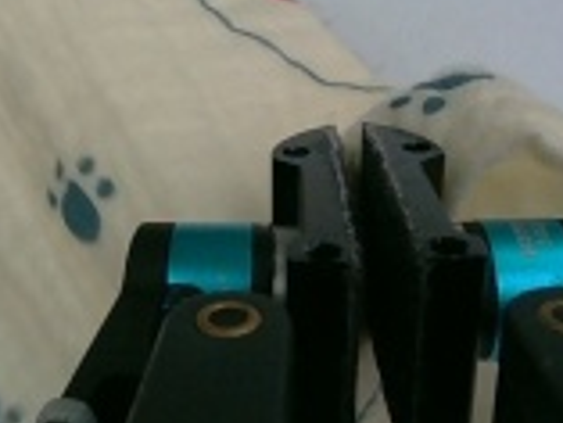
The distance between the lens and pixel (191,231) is 8.8 cm.
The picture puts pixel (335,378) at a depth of 8.3 cm.
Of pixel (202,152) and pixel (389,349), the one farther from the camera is pixel (202,152).
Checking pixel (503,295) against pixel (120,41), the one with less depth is pixel (503,295).
